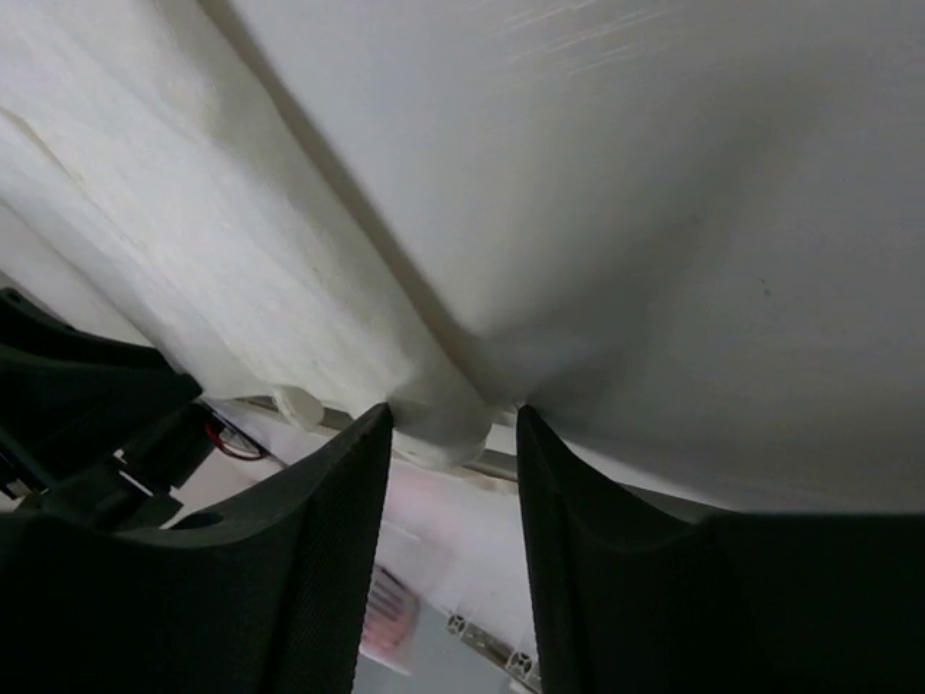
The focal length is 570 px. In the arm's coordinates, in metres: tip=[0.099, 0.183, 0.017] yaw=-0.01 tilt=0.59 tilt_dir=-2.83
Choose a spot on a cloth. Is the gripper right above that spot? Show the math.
Cloth: pixel (152, 162)
Spot straight below the gripper: (454, 413)
Gap right in the picture ≈ -0.101 m
Gap up in the picture ≈ 0.032 m
Picture right, in the arm's axes = (cos(yaw), sin(yaw)) = (cos(-0.01), sin(-0.01)) = (1.000, -0.010)
Picture up, in the arm's axes = (-sin(yaw), cos(yaw)) = (0.010, 1.000)
Move = gap right × picture right + gap up × picture up = -0.101 × (1.000, -0.010) + 0.032 × (0.010, 1.000) = (-0.101, 0.033) m
Goal = tip + move = (0.099, 0.183) + (-0.101, 0.033) = (-0.002, 0.216) m
Distance to move = √((-0.101)² + 0.033²) = 0.106 m
Lined up (within 0.02 m)? 0.106 ≥ 0.02, so no
